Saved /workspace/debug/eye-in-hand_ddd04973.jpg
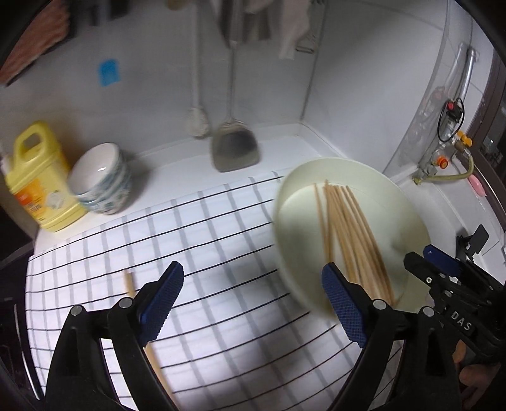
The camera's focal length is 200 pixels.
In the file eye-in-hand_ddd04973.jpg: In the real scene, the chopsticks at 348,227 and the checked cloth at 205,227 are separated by twenty-three centimetres, point to point.
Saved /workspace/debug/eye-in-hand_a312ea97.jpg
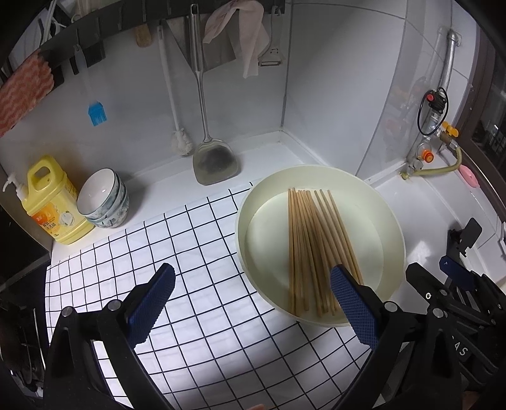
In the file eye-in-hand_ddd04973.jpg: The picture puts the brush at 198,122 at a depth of thirty-four centimetres.
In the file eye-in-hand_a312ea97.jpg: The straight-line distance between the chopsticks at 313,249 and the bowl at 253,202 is thirteen centimetres.
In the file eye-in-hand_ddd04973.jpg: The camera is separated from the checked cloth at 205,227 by thirty centimetres.
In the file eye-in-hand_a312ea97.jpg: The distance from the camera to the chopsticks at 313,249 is thirty-one centimetres.
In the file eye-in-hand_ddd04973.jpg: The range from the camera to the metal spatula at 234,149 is thirty-four centimetres.
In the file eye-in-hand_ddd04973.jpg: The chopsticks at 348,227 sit twenty-nine centimetres from the camera.
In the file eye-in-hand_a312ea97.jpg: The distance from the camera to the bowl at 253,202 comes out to thirty-three centimetres.
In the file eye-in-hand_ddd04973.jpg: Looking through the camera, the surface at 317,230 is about twenty-nine centimetres away.
